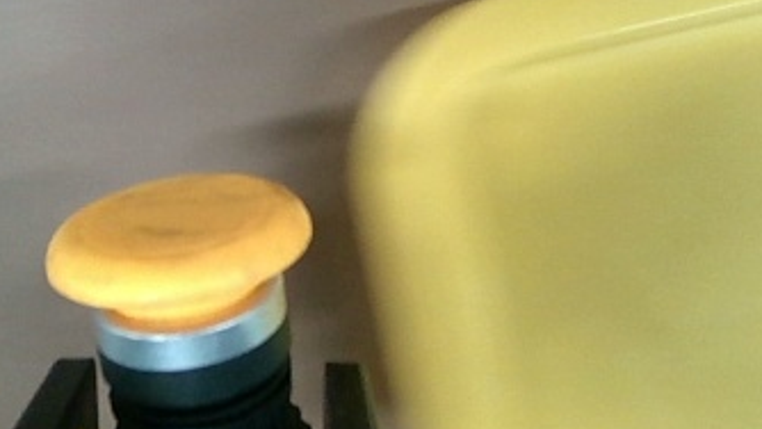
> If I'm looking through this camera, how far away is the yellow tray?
Roughly 8.1 inches
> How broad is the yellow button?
Roughly 1.5 inches
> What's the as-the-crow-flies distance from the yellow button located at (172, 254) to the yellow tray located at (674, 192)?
Roughly 5.2 inches
